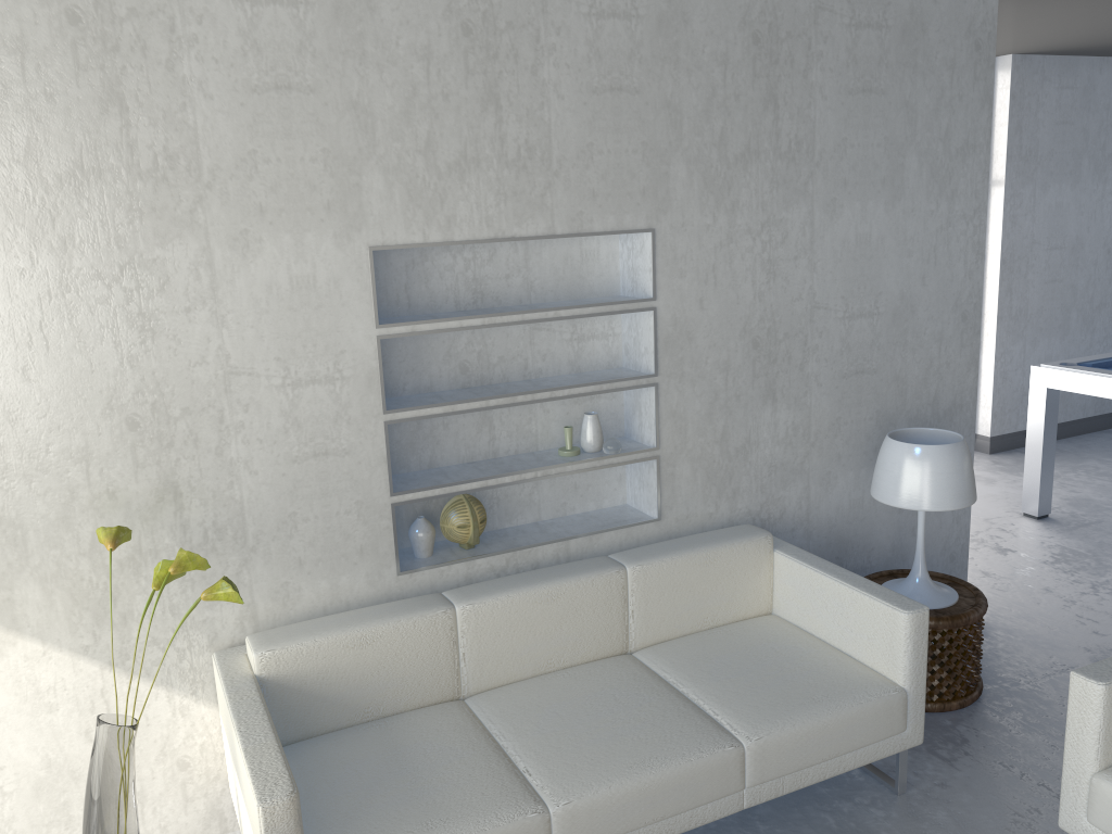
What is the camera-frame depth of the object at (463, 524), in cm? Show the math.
Edges: (463, 493), (463, 548)
Real span across the line of sight: about 17.6 cm
Span in the image = 548 - 493 = 55 px
Focal length: about 960 px
Depth = focal length * real span / span in the image = 960 * 17.6 / 55 = 307.2 cm
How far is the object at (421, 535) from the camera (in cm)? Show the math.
Edges: (418, 516), (430, 557)
Real span across the line of sight: about 13.3 cm
Span in the image = sqrt((430 - 418)^2 + (557 - 516)^2) = 43 px
Depth = focal length * real span / span in the image = 960 * 13.3 / 43 = 296.9 cm
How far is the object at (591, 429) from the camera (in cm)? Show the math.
Edges: (591, 412), (591, 453)
Real span across the line of sight: about 13.9 cm
Span in the image = 453 - 412 = 41 px
Depth = focal length * real span / span in the image = 960 * 13.9 / 41 = 325.5 cm
